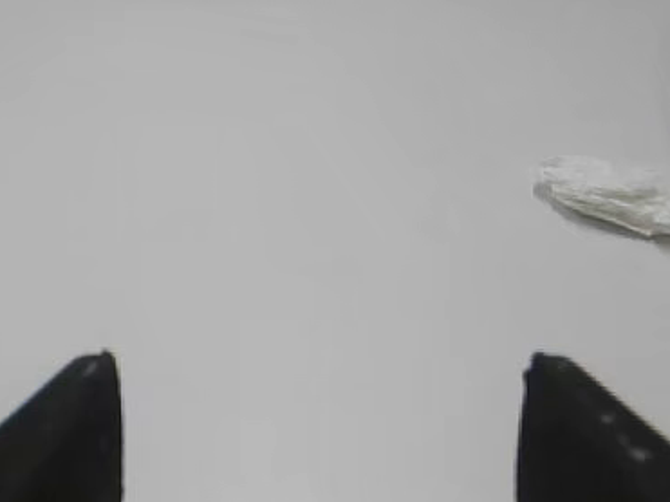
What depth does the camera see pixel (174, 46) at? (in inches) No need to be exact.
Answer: Looks like 22 in.
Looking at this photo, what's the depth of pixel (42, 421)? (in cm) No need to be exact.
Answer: The depth is 10 cm.
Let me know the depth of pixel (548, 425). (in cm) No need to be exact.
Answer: About 11 cm.
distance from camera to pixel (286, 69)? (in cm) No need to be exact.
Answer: I'd estimate 54 cm.
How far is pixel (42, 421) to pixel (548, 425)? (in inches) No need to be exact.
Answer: Looks like 2 in.
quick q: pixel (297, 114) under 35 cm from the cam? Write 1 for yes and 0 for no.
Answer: 0
